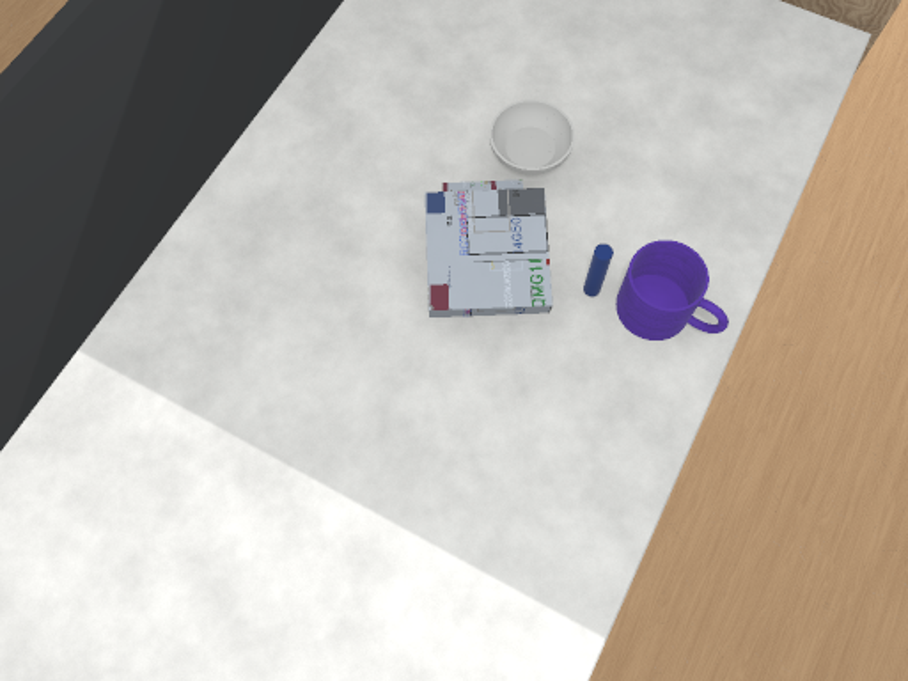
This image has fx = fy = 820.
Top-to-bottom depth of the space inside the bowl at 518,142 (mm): 26
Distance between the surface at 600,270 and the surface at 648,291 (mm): 88
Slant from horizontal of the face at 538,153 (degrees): 0
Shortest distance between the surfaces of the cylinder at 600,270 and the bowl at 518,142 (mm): 139
